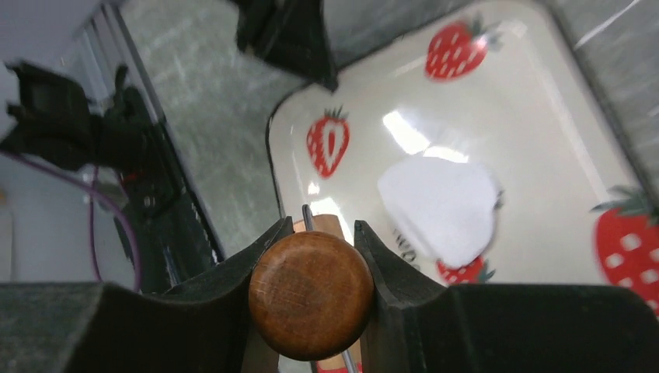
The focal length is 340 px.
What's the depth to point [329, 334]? 3.0 inches
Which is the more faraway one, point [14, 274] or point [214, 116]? point [14, 274]
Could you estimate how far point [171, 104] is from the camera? 17.4 inches
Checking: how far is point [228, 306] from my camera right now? 2.7 inches
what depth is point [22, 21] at 20.4 inches
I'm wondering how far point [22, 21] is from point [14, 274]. 15.7 inches
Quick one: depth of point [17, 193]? 22.5 inches
